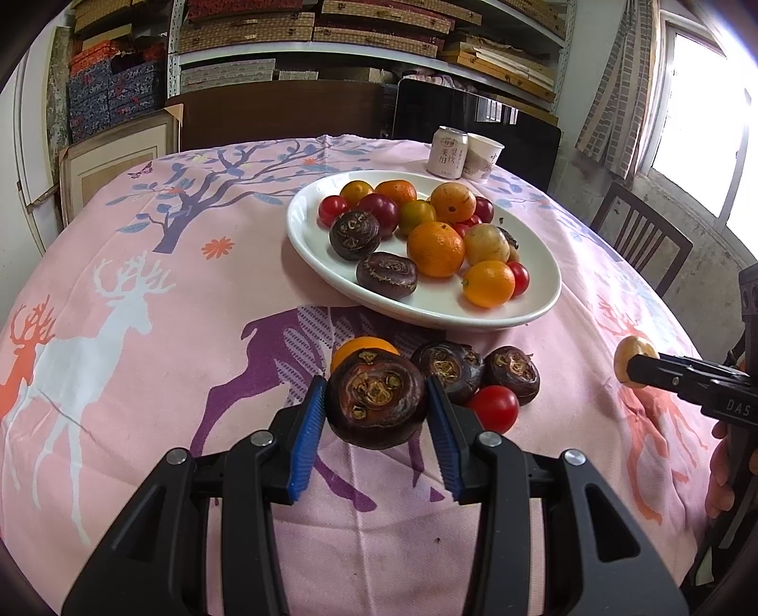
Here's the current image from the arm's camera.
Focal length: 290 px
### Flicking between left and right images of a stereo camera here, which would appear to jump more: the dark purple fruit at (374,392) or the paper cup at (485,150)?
The dark purple fruit

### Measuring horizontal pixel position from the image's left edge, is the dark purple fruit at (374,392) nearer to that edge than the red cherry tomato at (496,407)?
Yes

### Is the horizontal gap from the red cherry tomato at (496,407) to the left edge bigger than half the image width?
Yes

